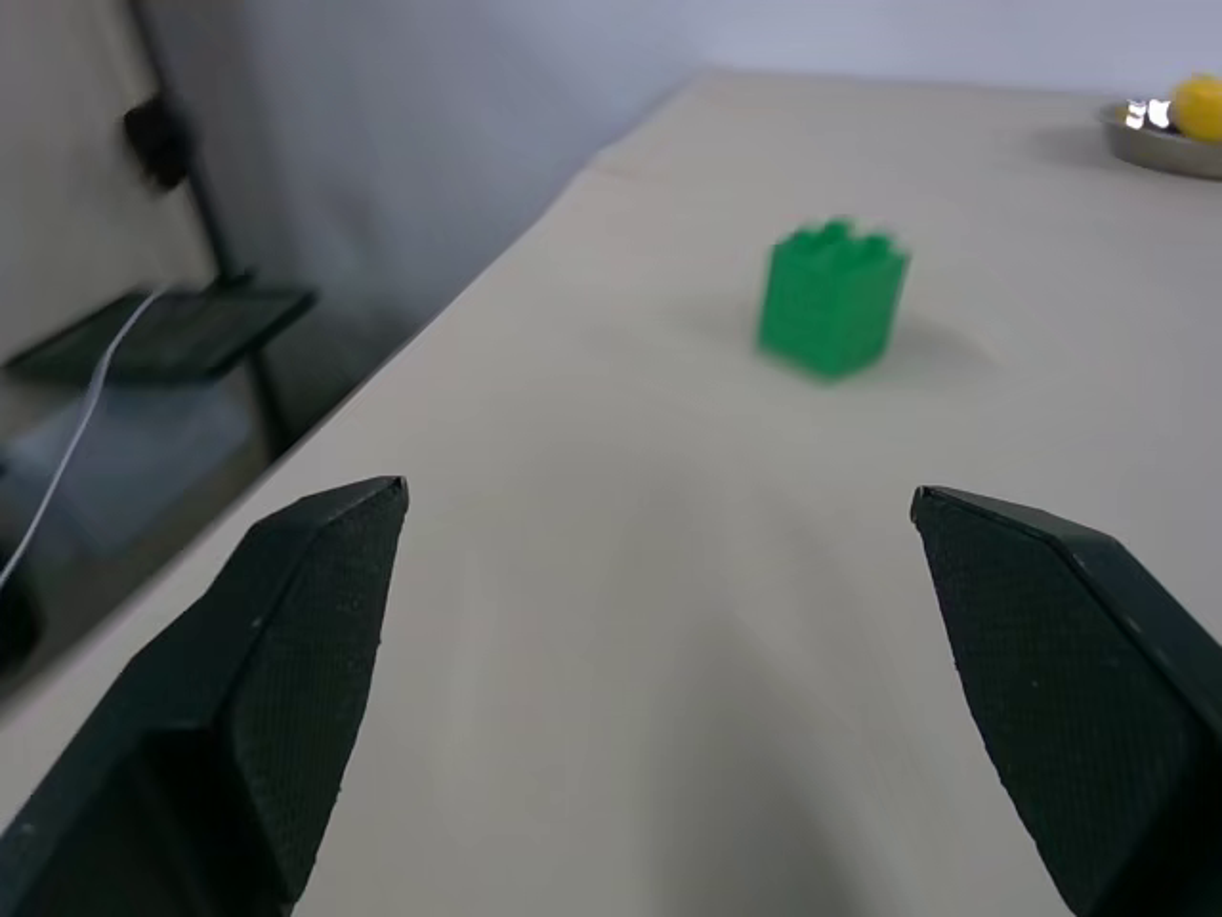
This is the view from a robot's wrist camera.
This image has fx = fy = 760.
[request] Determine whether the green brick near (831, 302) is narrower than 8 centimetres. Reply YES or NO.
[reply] YES
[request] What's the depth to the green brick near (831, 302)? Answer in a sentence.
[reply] The distance between the lens and the green brick near (831, 302) is 25.2 centimetres.
